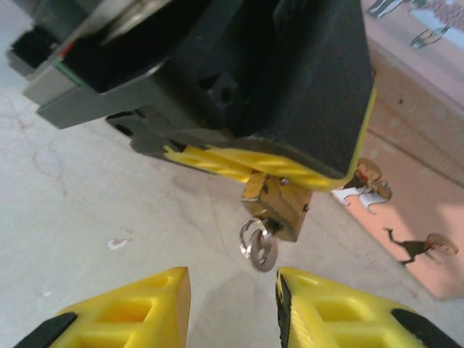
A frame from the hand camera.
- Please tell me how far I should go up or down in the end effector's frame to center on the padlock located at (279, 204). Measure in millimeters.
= up 23
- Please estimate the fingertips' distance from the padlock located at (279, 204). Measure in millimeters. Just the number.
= 30
